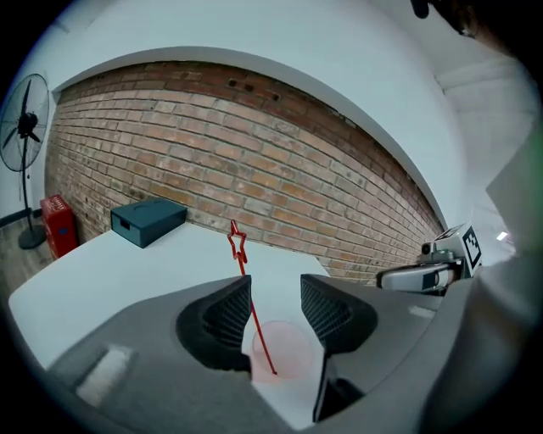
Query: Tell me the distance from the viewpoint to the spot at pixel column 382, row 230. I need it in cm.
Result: 67.6 cm
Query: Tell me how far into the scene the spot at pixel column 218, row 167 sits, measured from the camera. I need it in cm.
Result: 45.8 cm
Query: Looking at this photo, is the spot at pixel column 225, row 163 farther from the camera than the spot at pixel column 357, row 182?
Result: Nope
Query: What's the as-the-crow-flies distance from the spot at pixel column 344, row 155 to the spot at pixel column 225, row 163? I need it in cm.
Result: 52.3 cm
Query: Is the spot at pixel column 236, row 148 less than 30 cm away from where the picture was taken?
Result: Nope
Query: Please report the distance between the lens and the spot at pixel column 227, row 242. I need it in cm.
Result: 48.3 cm
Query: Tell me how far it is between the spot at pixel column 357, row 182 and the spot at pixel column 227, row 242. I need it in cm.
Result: 66.4 cm
